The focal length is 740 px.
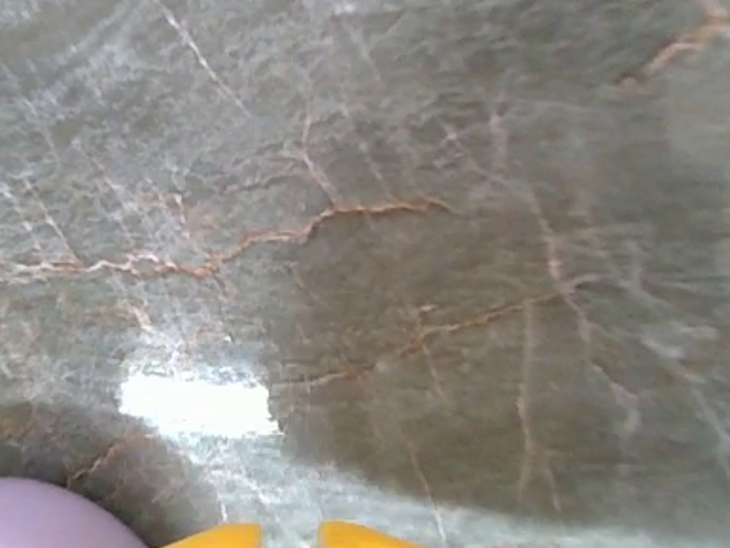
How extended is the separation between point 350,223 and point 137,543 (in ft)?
0.206

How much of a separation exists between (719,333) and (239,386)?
5.9cm

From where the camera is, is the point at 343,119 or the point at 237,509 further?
the point at 237,509

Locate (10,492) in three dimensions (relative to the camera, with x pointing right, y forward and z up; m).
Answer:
(-0.055, 0.108, -0.034)

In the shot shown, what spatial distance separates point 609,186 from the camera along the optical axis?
3.23 inches

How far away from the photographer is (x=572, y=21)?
77mm

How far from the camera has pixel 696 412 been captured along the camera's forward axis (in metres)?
0.090

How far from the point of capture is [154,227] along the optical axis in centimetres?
9.4

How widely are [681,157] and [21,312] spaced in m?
0.088

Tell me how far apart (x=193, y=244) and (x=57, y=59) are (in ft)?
0.093

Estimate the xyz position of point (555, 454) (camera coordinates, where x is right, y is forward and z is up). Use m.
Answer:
(0.024, 0.095, -0.023)

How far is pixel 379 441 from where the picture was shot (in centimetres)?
10.0

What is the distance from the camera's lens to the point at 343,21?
0.264 ft

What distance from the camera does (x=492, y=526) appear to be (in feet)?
0.332

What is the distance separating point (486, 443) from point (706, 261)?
0.034 meters

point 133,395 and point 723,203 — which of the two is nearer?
point 723,203

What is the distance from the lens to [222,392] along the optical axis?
0.101 metres

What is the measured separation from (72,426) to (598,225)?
0.262 feet

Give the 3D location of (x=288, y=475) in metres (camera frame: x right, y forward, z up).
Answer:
(-0.011, 0.105, -0.029)

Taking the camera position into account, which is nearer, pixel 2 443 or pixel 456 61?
pixel 456 61

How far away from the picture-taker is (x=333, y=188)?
8.8 cm
